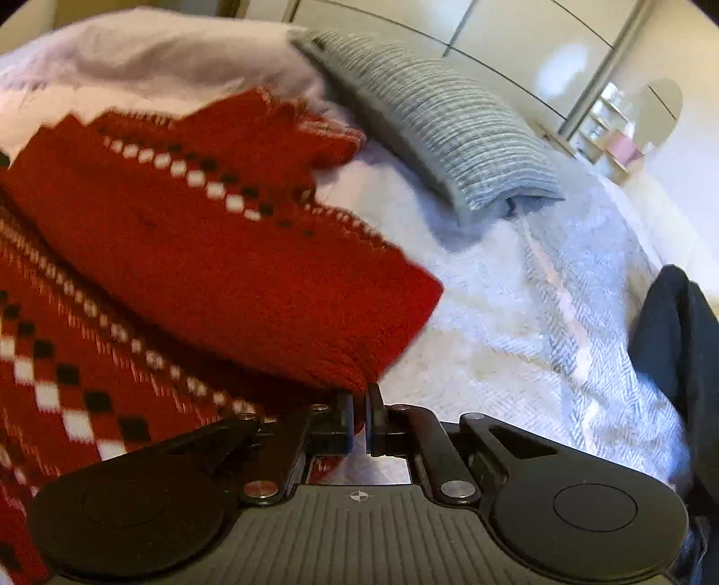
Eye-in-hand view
Please compare pixel [486, 315] and the grey pillow seen at [449, 134] and say which is nearer to the camera. Reply in plain English. Answer: Pixel [486, 315] is in front.
By how much does the camera's distance to pixel [527, 170] exceed its distance to pixel [597, 345]? Reply in plain English. Answer: Roughly 9.0 cm farther from the camera.
Pixel [213, 369] — depth? Reply in plain English. Answer: It's 14.5 cm away.
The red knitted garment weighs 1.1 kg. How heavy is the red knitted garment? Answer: 1.1 kg
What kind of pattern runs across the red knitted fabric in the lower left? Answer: It has rows of black and white diamond-like checks, along with bands of small light marks.
Depth to pixel [138, 432], please. Reply in plain English. Answer: Looks like 11.2 cm.
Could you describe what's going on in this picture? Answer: A black gripper is holding or touching the edge of a red patterned knitted garment spread over a bed. A cushion rests on the pale bedding behind it, and there are large light panels in the background. Some dark fabric is visible on the right side.
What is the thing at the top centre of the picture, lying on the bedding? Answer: It is a pillow or cushion.
